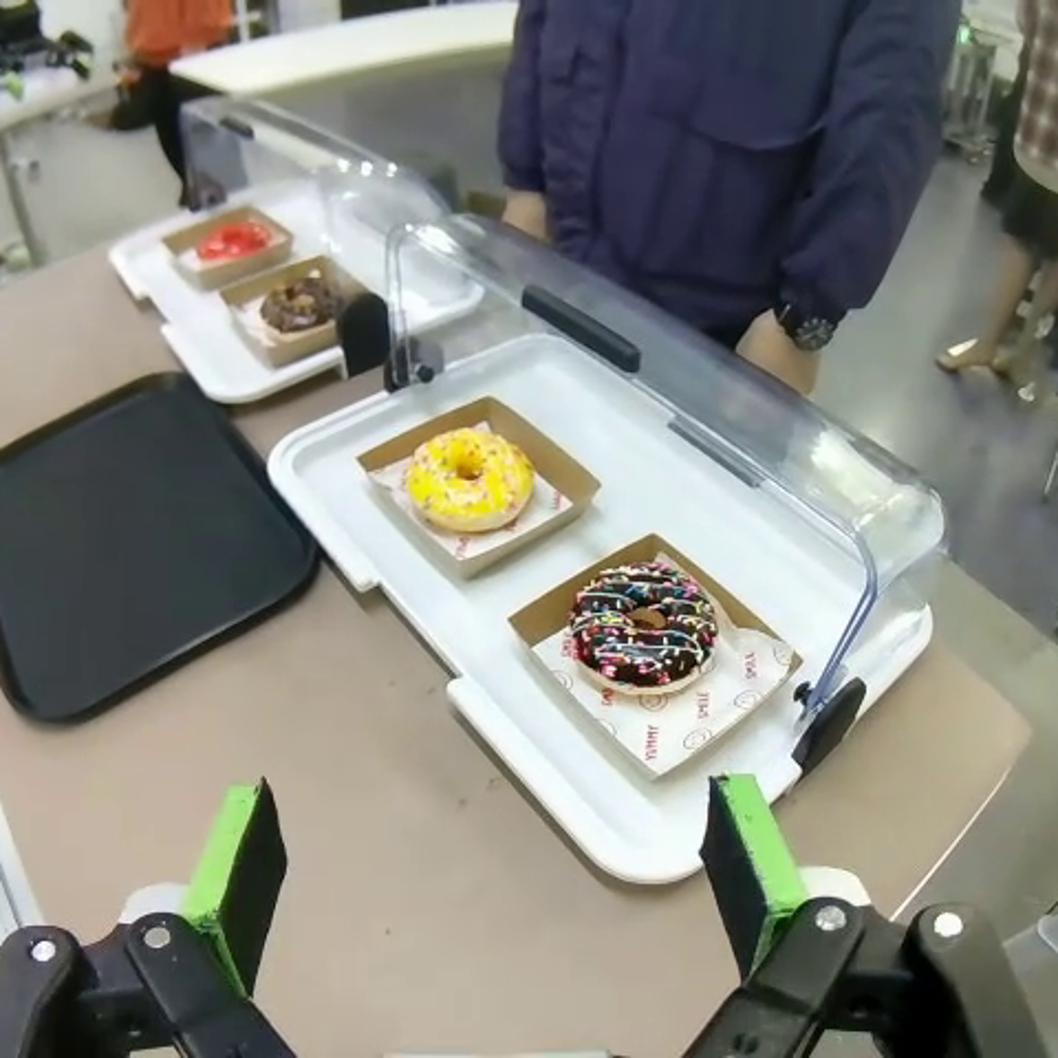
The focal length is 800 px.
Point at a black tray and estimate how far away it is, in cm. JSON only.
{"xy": [133, 538], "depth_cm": 57.9}
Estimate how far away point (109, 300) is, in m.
0.838
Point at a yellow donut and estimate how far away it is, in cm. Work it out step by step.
Pixel: (466, 479)
Edge pixels: (406, 480), (532, 480)
Span in pixels = 532 - 406 = 126 px
Physical span ≈ 9.2 cm
Distance from the camera = focal length × physical span / span in pixels = 800 × 9.2 / 126 = 58.4 cm
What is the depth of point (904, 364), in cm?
232.7
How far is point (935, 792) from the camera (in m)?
0.451
